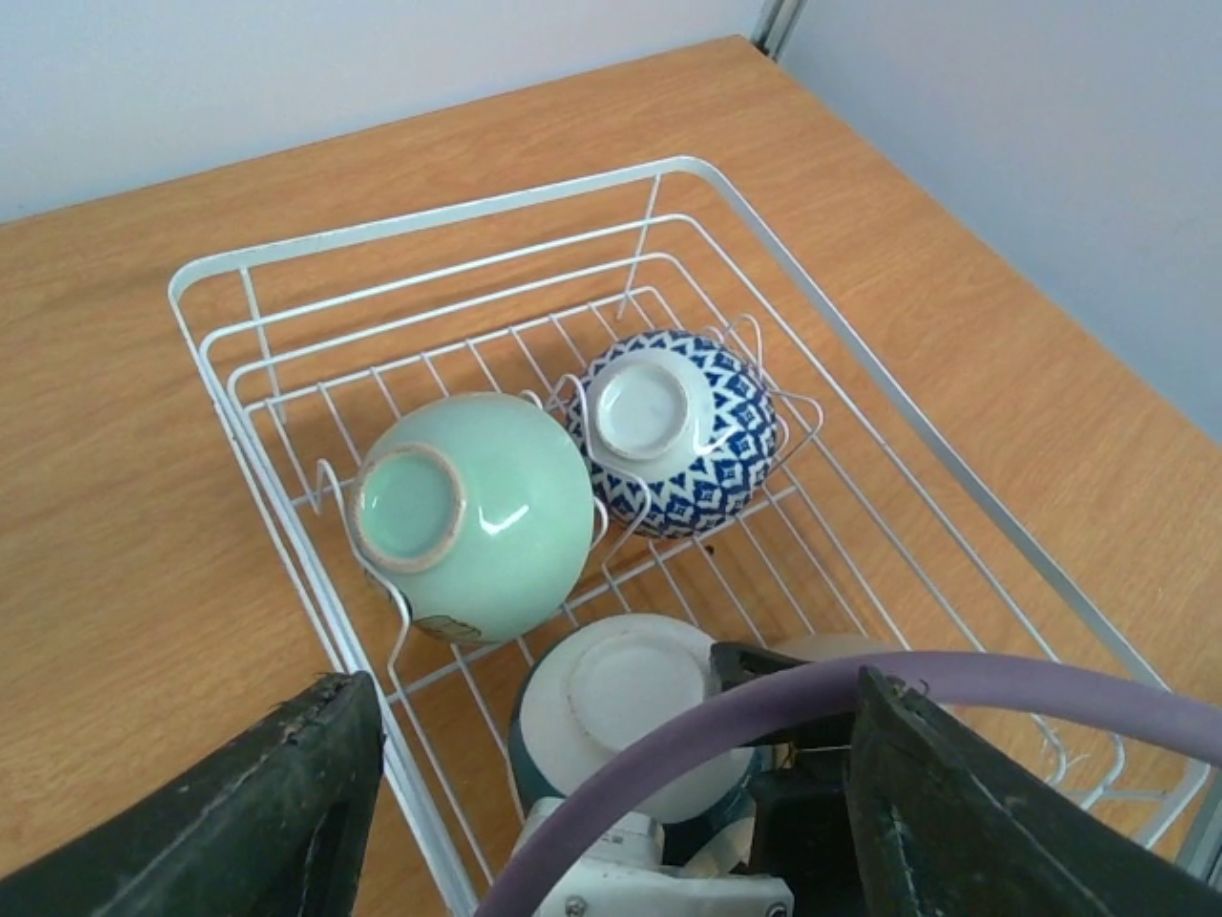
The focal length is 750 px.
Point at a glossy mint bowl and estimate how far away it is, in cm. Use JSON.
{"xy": [472, 497], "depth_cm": 30.1}
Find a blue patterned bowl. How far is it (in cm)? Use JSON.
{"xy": [680, 411], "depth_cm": 36.2}
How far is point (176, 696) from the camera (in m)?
0.34
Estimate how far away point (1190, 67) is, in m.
0.57
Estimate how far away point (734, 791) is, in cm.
23.4
